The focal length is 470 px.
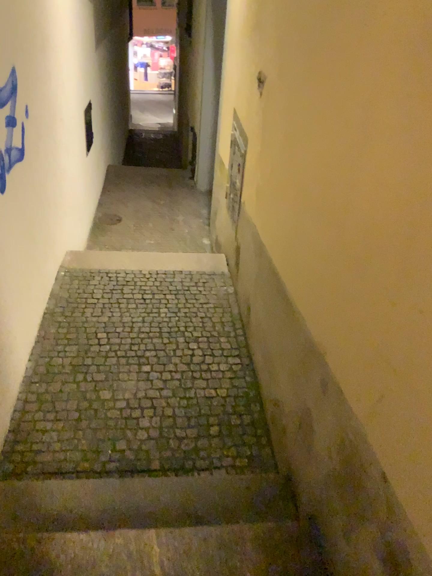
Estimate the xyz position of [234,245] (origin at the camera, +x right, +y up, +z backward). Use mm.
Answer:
(152, 295, -3830)

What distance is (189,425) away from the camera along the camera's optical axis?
8.19ft

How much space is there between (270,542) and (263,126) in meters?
2.08

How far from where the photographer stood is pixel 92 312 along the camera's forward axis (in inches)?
131

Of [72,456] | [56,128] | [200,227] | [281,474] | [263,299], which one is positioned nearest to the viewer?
[281,474]

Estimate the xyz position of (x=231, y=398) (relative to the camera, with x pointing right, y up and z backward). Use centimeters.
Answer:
(9, -66, -270)

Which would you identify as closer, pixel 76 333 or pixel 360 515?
pixel 360 515

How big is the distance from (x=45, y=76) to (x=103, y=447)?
2.40 m

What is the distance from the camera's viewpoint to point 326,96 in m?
1.68

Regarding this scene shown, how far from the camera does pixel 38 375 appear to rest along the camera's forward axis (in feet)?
8.88

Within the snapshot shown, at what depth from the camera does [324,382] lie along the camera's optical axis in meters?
1.69

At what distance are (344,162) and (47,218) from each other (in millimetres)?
2332

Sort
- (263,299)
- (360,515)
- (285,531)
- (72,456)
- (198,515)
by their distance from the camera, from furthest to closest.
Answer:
(263,299) → (72,456) → (198,515) → (285,531) → (360,515)

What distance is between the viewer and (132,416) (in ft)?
8.28

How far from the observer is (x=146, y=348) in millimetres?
3035

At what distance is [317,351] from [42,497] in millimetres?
1234

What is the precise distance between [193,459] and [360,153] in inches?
61.6

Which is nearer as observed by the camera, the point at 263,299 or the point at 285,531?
the point at 285,531

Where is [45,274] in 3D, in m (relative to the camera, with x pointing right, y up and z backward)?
(-1.13, 0.05, -3.14)

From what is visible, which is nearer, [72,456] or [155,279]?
[72,456]

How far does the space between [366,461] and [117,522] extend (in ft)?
3.34

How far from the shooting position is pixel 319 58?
1.75 meters

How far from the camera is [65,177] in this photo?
3846 mm
